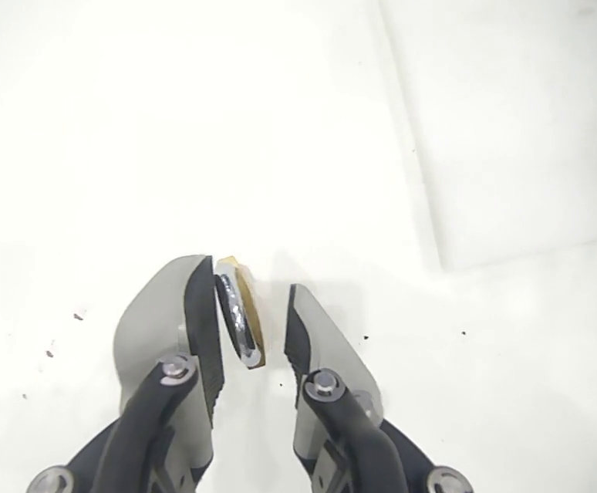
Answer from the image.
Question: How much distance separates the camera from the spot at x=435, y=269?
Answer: ~17 cm

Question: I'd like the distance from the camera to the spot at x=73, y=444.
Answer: ~16 cm

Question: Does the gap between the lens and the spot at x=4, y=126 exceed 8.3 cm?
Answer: yes

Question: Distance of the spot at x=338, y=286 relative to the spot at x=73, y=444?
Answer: ~15 cm

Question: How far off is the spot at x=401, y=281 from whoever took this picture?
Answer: ~17 cm

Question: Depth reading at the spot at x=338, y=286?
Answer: ~17 cm

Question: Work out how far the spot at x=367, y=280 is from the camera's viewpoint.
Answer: ~17 cm

